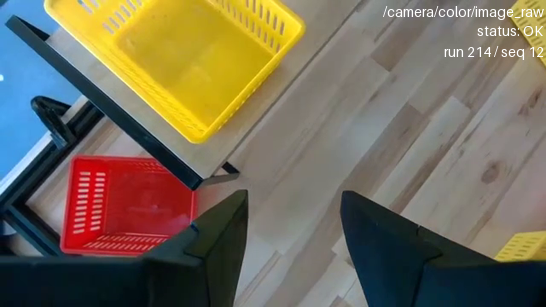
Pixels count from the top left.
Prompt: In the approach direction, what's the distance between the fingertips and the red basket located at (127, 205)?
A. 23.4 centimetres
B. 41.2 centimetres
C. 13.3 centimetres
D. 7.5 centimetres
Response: A

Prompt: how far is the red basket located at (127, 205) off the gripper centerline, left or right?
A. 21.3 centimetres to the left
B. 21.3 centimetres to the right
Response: A

